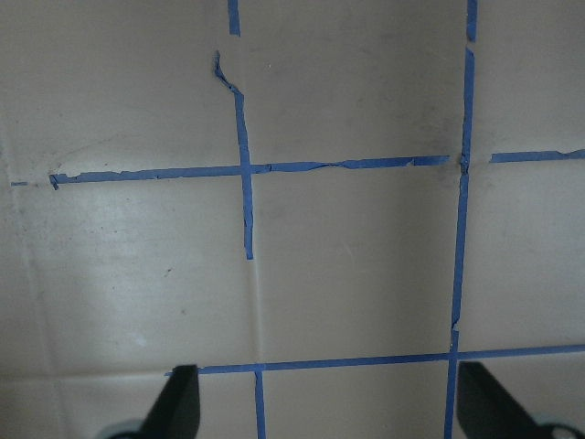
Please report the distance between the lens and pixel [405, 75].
436 mm.
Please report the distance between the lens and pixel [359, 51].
429 mm.
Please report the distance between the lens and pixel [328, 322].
500 mm.
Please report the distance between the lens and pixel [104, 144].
441 mm.
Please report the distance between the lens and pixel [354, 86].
437 mm.
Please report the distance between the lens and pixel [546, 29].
431 mm.
